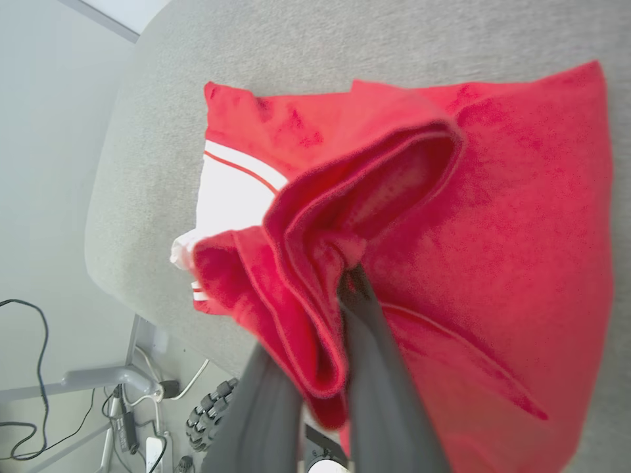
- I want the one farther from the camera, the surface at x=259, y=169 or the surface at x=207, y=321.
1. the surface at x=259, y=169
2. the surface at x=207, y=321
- 2.
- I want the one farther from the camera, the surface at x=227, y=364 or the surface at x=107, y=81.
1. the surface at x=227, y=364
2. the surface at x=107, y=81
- 2.
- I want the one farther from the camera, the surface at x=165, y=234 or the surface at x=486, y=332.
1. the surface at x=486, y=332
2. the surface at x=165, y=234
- 2.
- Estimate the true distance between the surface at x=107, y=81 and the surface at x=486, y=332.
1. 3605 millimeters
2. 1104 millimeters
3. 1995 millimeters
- 2.
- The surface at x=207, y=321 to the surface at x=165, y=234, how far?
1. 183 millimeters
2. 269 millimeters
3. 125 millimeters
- 3.
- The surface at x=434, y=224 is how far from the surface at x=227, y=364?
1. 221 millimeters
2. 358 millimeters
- 1.
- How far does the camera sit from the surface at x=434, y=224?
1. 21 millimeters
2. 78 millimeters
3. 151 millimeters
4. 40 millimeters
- 3.
